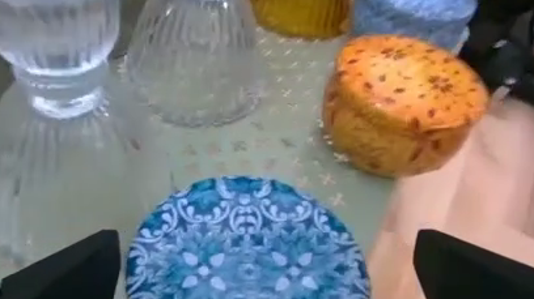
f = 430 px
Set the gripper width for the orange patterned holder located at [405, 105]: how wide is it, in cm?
About 5.9 centimetres.

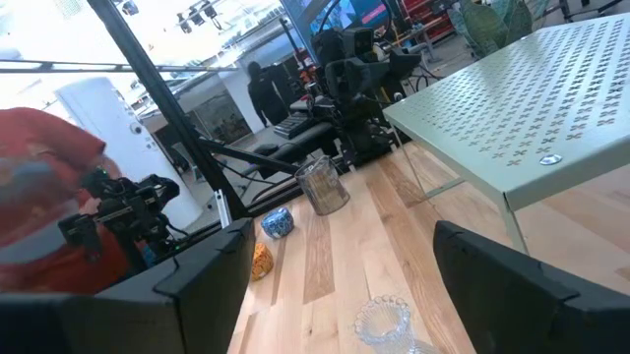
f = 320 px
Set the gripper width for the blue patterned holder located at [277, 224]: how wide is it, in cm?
About 6.0 centimetres.

